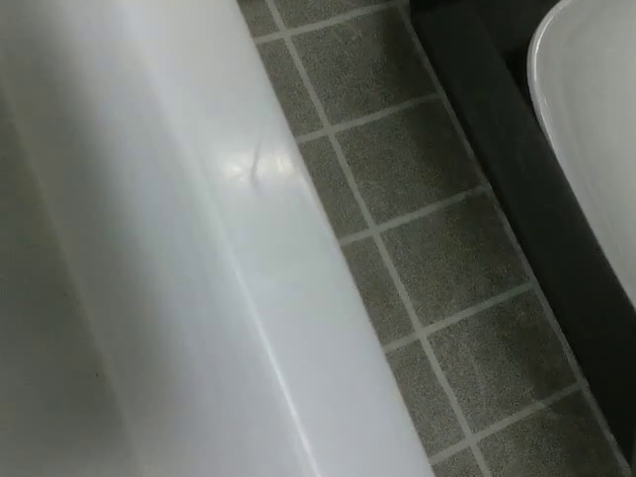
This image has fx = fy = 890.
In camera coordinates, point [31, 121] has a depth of 11 inches.
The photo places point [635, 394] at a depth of 11 inches.
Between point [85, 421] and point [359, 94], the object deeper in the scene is point [359, 94].
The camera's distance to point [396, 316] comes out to 12 inches.
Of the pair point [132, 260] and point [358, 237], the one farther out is point [358, 237].
